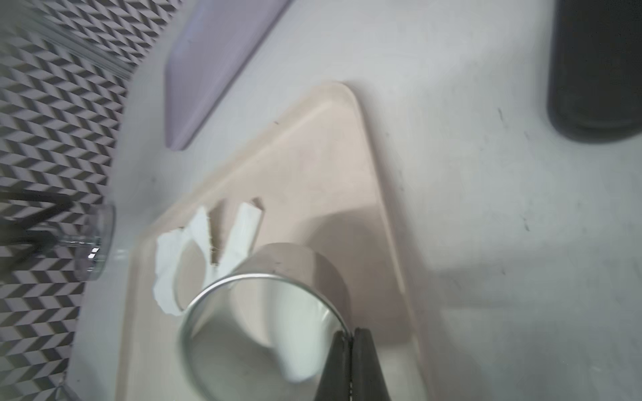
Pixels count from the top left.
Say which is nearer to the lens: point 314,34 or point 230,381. Point 230,381.
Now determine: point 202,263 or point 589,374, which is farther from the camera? Point 202,263.
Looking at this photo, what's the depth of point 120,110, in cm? 61.4 centimeters.
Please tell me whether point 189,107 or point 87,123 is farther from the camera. Point 87,123.
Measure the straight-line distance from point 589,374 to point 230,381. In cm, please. 14.0 centimeters.
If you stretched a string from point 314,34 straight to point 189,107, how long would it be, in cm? 20.9 centimeters.
